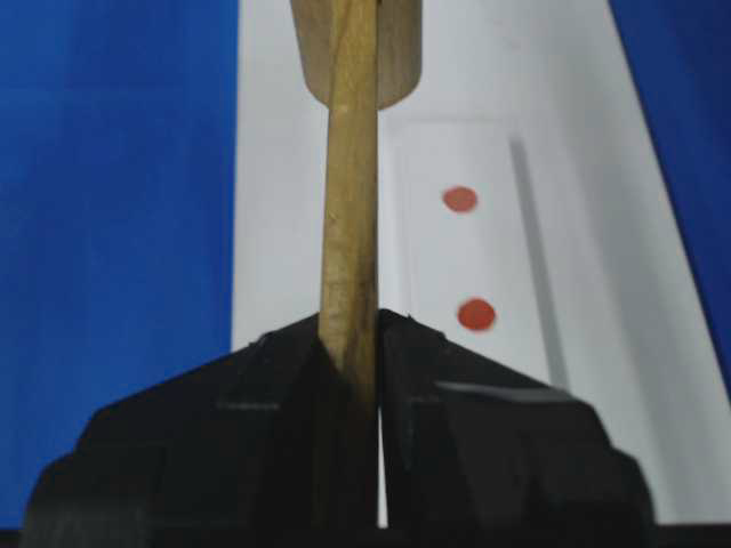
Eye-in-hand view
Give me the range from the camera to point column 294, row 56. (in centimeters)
about 45 centimeters
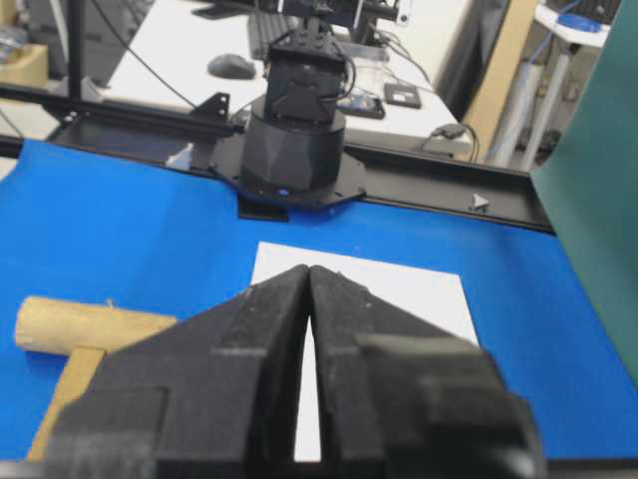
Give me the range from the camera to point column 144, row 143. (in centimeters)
about 83 centimeters
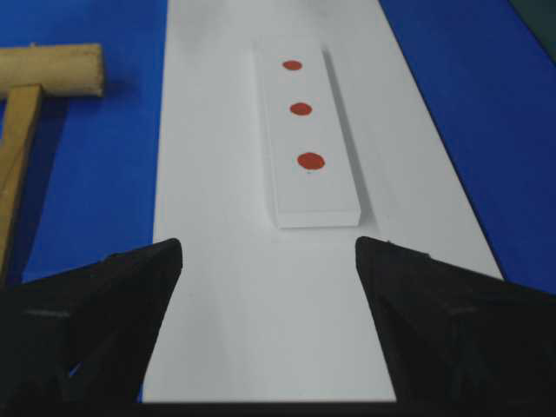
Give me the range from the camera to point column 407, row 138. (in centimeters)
about 45 centimeters
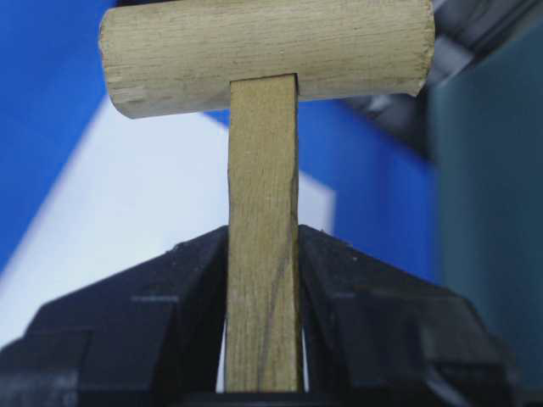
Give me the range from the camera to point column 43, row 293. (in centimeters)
about 33 centimeters
